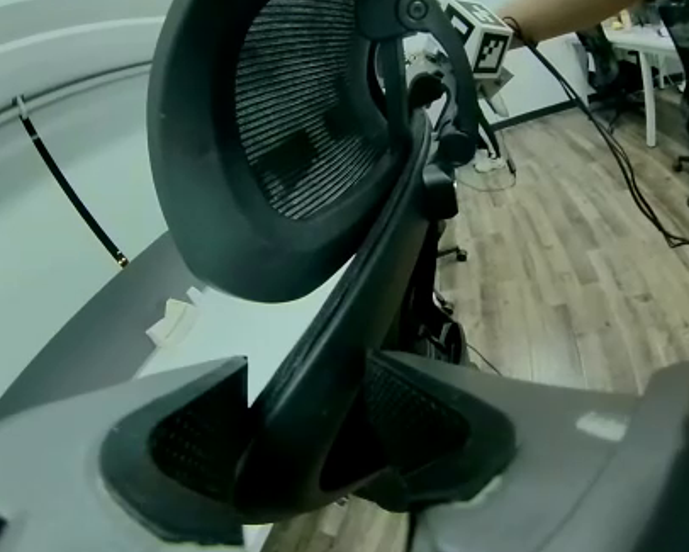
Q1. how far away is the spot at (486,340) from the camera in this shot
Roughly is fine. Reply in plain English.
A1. 44 in.

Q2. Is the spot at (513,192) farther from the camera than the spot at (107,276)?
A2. Yes.

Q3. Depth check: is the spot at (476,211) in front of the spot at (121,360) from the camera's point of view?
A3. No.

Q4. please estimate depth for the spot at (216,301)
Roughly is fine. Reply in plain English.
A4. Its depth is about 29 in.

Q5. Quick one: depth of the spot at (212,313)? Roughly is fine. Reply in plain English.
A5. Approximately 28 in.

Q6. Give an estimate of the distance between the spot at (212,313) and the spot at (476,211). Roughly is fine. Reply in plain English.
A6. roughly 70 in

